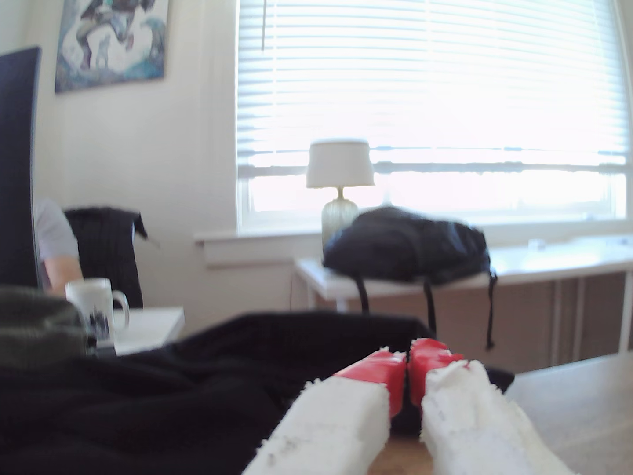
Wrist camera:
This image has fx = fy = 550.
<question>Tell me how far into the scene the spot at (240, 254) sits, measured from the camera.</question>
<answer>1.97 m</answer>
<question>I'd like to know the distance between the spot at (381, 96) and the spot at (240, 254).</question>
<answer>0.79 m</answer>
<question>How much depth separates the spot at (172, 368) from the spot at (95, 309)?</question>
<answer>0.34 m</answer>
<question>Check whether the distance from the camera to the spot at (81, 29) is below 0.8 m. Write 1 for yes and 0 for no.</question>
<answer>0</answer>
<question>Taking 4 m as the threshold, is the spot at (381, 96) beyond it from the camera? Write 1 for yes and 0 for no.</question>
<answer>0</answer>
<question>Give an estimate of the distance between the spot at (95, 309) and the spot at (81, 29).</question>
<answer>1.49 m</answer>
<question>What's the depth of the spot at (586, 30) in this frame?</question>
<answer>2.06 m</answer>
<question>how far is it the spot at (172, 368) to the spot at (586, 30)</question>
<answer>2.36 m</answer>
